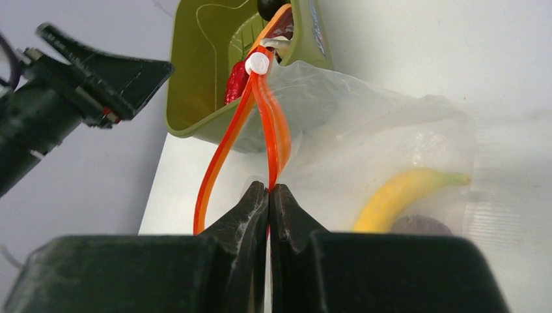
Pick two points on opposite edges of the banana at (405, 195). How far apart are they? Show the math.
Actual span ~ 12.9 cm
Opposite edges: (352, 227), (444, 172)
Span in the image = sqrt((444 - 352)**2 + (227 - 172)**2) = 107 px
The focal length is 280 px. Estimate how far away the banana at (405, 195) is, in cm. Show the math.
Distance from the camera = focal length * actual span / span in the image = 280 * 12.9 / 107 = 33.8 cm
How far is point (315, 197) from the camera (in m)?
0.41
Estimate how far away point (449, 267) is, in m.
0.03
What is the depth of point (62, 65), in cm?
25.6
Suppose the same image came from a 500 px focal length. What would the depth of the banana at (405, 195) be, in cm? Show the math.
Distance from the camera = focal length * actual span / span in the image = 500 * 12.9 / 107 = 60.3 cm
